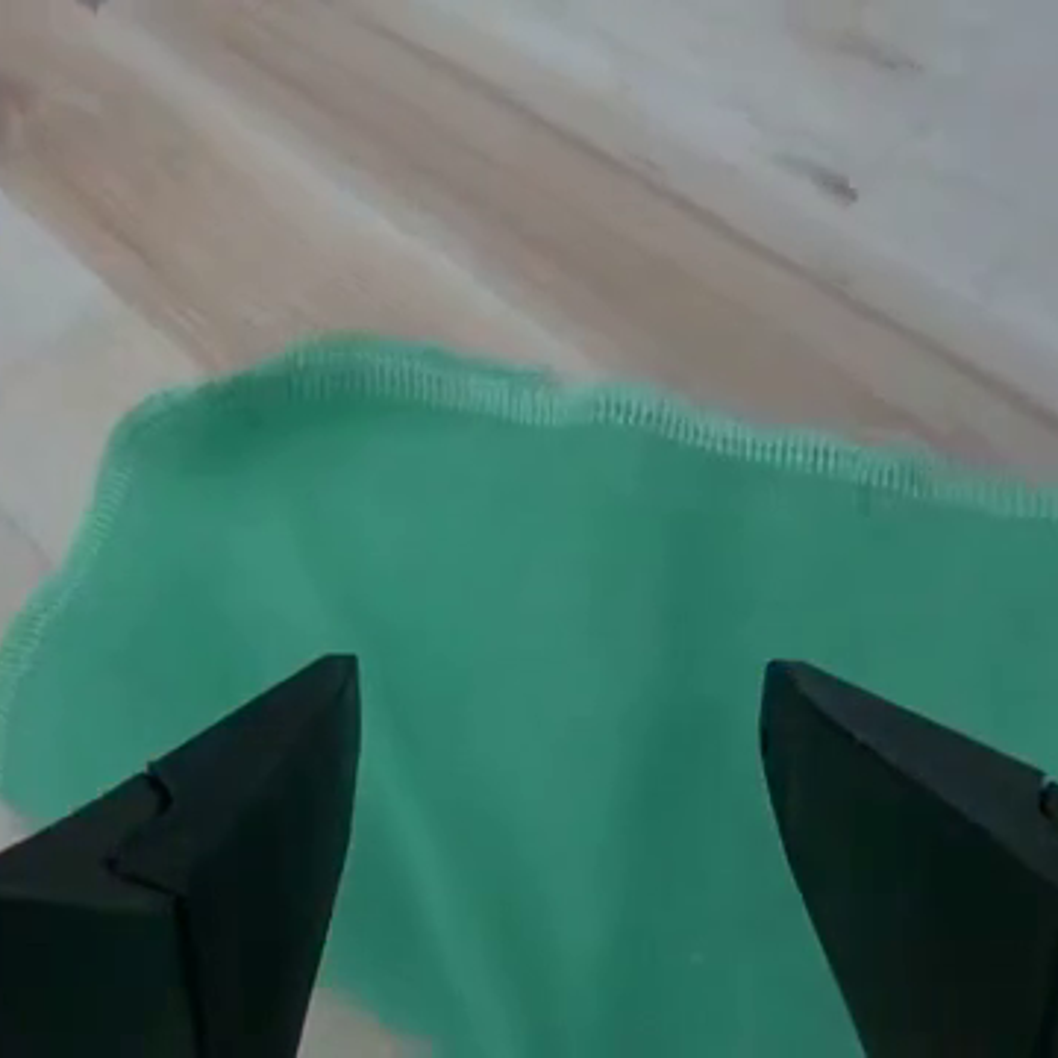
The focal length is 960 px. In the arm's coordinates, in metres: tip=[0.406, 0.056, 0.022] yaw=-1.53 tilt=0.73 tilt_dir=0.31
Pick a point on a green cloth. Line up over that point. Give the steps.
Green cloth: pixel (562, 545)
Where the gripper would land: (601, 737)
Error right in the picture ≈ -0.005 m
Error up in the picture ≈ 0.030 m
Picture right, in the arm's axes = (cos(yaw), sin(yaw)) = (cos(-1.53), sin(-1.53)) = (0.041, -0.999)
Picture up, in the arm's axes = (-sin(yaw), cos(yaw)) = (0.999, 0.041)
Move = error right × picture right + error up × picture up = -0.005 × (0.041, -0.999) + 0.030 × (0.999, 0.041) = (0.030, 0.006) m
New position = tip + move = (0.406, 0.056) + (0.030, 0.006) = (0.436, 0.062) m
Length of the move = √(0.030² + 0.006²) = 0.031 m
Lined up already (within 0.02 m)? 0.031 ≥ 0.02, so no
